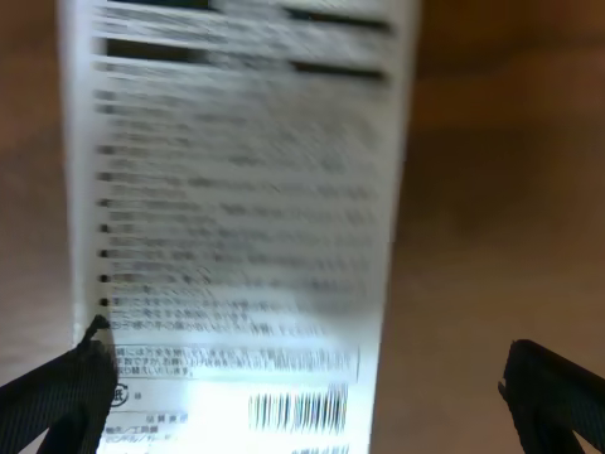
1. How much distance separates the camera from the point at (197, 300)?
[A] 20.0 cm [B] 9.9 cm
B
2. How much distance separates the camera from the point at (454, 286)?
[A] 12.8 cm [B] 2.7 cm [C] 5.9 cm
A
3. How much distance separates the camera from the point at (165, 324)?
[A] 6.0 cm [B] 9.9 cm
B
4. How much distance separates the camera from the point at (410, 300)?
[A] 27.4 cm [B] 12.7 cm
B
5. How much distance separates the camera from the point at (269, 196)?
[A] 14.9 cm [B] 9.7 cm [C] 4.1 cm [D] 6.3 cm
B
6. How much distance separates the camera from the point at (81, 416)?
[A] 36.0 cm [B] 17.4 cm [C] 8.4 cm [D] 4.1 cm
C
